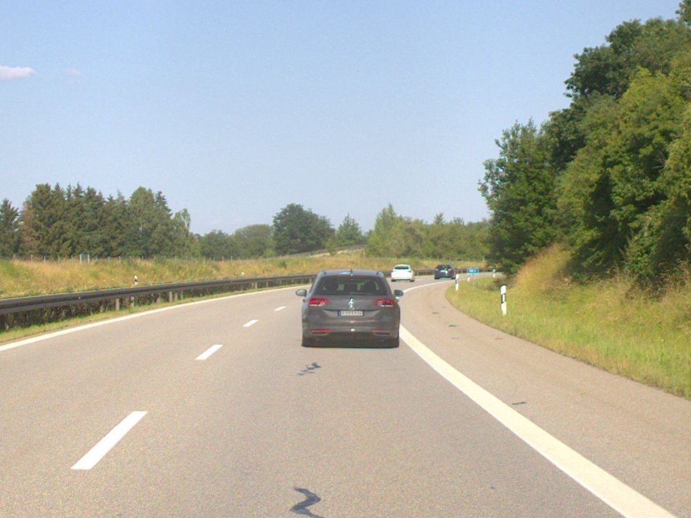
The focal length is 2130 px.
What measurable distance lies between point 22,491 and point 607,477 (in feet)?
13.9

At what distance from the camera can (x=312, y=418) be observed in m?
20.9

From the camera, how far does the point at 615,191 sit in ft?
232

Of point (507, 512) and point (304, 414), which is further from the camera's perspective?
point (304, 414)

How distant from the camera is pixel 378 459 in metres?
16.6

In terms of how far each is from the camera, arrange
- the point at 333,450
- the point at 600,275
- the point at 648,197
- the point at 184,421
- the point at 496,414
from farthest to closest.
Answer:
the point at 600,275 > the point at 648,197 > the point at 496,414 > the point at 184,421 > the point at 333,450

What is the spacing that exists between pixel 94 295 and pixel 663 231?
15.4 meters

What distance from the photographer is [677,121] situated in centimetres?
6142

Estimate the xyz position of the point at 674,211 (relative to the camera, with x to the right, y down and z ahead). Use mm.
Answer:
(8926, -1285, 58176)

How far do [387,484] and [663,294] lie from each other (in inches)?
1622

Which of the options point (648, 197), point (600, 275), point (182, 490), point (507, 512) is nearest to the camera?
point (507, 512)

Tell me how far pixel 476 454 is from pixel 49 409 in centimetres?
600

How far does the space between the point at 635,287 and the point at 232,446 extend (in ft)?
147

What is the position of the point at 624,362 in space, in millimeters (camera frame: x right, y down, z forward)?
(4142, 1533, 31768)

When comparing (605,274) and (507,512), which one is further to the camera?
(605,274)

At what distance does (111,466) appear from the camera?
15927 mm

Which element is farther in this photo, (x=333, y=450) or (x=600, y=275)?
(x=600, y=275)

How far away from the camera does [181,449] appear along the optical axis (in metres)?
17.4

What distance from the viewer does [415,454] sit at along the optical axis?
56.5 ft

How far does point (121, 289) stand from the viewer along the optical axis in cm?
6087

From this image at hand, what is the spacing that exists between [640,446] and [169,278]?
190ft

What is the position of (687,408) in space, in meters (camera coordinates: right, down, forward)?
(3.65, 1.58, 22.89)

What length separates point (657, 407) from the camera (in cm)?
2288
